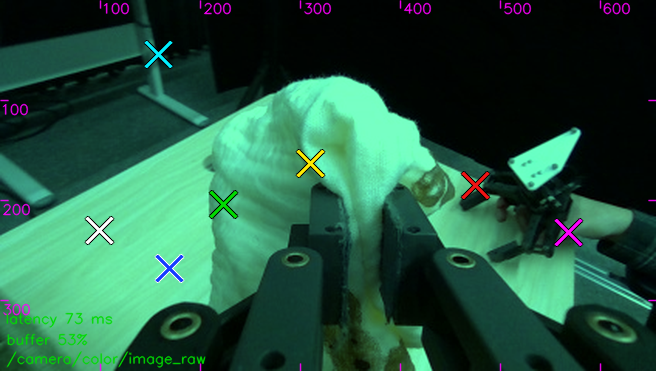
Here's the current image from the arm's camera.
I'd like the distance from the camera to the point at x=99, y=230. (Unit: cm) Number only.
39.4

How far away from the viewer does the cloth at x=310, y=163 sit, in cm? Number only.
9.9

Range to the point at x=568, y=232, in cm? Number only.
43.8

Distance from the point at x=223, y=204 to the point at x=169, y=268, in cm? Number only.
28.1

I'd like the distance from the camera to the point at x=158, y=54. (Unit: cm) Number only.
214.0

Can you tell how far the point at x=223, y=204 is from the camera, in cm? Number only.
14.0

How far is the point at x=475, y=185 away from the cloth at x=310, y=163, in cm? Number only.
54.2

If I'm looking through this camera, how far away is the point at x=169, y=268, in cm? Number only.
37.2

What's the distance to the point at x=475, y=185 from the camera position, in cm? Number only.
57.3

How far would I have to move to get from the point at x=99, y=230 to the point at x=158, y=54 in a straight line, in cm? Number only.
212.2

